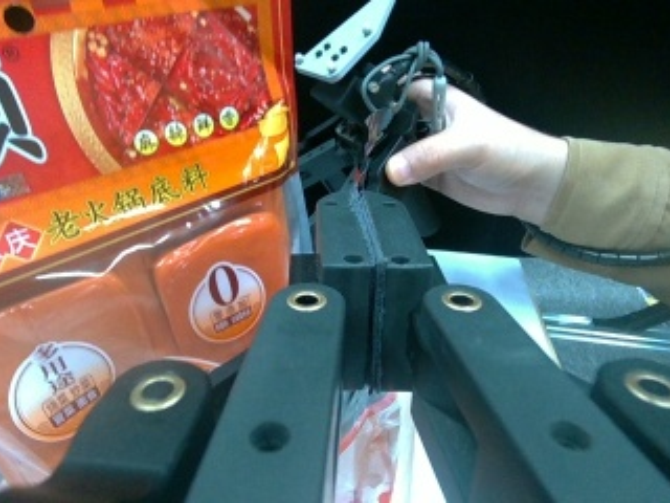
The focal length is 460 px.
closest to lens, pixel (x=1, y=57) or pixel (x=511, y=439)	pixel (x=511, y=439)
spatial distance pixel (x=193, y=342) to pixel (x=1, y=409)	68 millimetres
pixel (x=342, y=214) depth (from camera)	117 millimetres
